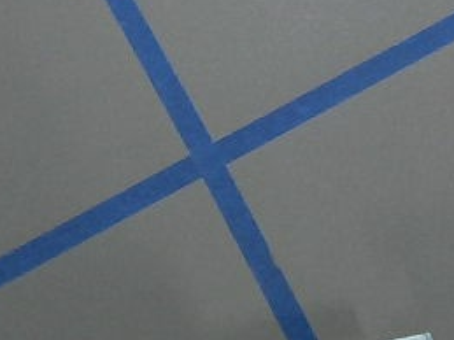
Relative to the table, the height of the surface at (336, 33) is 0.0 centimetres.
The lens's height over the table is 30.7 centimetres.
